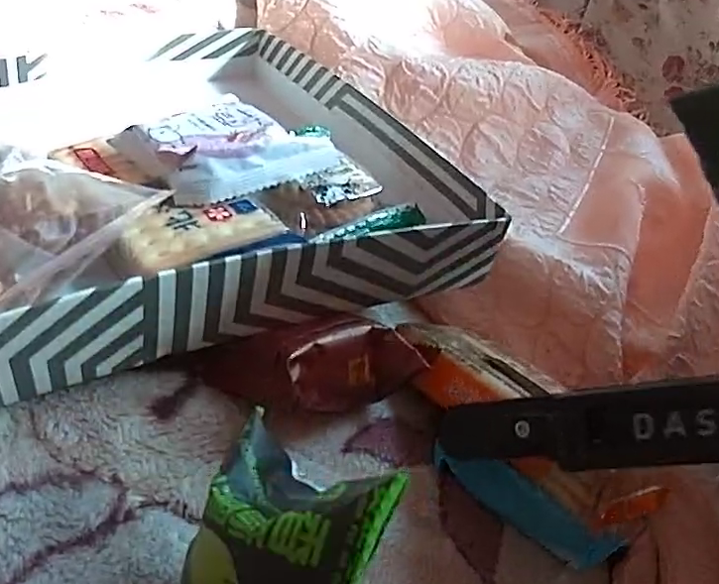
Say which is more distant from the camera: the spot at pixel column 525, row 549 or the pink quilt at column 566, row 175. It's the pink quilt at column 566, row 175.
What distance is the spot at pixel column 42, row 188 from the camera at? 17.9 cm from the camera.
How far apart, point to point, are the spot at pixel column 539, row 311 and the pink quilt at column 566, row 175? Around 10.0 cm, point to point.
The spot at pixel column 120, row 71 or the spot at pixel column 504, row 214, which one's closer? Going with the spot at pixel column 504, row 214.
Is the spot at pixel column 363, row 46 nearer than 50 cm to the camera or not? yes
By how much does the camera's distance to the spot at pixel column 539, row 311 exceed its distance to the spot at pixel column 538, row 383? Approximately 3.9 cm.
